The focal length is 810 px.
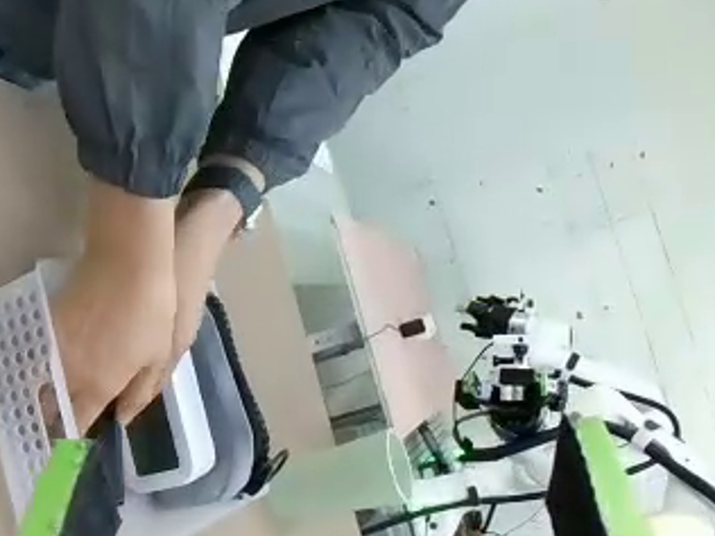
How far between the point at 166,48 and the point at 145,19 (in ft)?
0.068

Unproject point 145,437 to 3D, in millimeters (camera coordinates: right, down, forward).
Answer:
(-174, 143, 653)

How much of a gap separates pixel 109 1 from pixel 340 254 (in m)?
1.805

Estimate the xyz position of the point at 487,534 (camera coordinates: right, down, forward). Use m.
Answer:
(0.477, 0.958, 2.814)

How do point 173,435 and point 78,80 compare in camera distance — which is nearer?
point 78,80

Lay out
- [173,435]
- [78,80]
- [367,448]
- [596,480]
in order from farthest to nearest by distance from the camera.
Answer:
[367,448] → [173,435] → [78,80] → [596,480]

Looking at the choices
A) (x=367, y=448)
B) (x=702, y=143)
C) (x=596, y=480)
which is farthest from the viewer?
(x=702, y=143)

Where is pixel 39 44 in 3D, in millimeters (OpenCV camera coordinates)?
(-279, -197, 662)

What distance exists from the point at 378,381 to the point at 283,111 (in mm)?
1494

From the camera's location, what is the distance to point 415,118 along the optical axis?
440.9cm

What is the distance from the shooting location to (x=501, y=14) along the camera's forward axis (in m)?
4.045

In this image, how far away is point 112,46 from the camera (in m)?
0.436

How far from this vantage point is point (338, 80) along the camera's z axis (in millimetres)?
755

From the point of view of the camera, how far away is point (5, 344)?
536mm

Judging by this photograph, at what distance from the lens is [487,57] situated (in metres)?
4.296

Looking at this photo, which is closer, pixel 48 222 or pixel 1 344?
pixel 1 344

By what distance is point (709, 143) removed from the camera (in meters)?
3.870

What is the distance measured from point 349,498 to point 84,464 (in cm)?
82.7

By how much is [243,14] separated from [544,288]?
11.792ft

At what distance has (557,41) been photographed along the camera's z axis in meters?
4.167

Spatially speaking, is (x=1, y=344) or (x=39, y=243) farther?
(x=39, y=243)

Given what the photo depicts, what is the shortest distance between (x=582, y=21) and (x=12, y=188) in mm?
3998

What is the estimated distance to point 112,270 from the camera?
503mm
